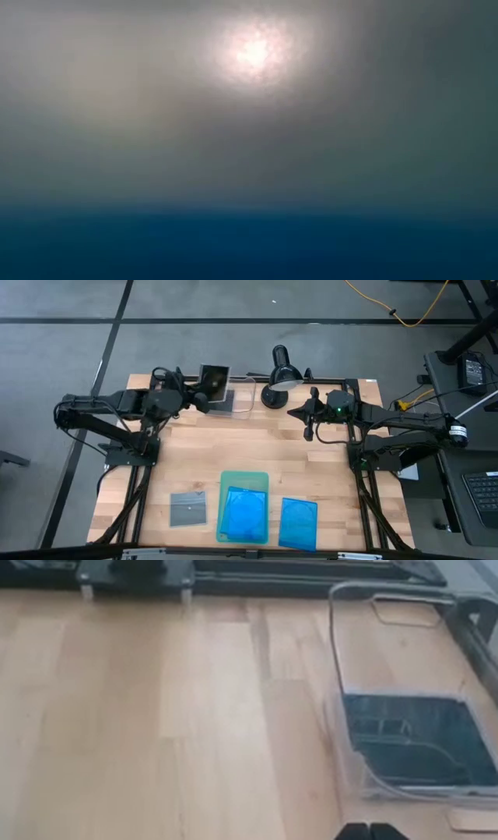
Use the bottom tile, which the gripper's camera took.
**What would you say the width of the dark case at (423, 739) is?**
126 mm.

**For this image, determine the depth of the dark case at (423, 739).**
497 mm.

